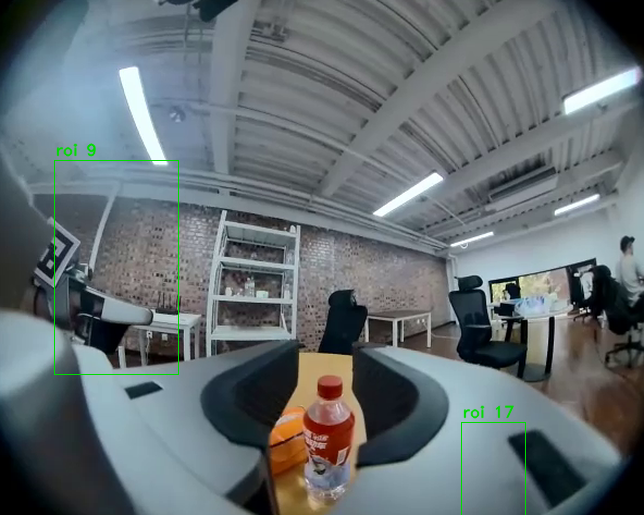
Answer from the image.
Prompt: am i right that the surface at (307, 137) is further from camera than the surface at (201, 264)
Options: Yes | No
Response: No

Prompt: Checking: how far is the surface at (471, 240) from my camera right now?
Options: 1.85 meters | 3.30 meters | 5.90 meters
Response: 3.30 meters

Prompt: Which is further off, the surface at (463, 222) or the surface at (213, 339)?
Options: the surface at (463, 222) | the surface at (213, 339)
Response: the surface at (463, 222)

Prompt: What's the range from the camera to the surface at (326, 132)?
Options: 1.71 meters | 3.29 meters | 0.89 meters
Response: 1.71 meters

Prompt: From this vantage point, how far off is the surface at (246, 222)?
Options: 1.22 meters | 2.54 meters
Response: 2.54 meters

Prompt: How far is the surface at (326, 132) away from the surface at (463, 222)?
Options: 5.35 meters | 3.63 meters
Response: 3.63 meters

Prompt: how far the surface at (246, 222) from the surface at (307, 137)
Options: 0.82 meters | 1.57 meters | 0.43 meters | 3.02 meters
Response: 1.57 meters

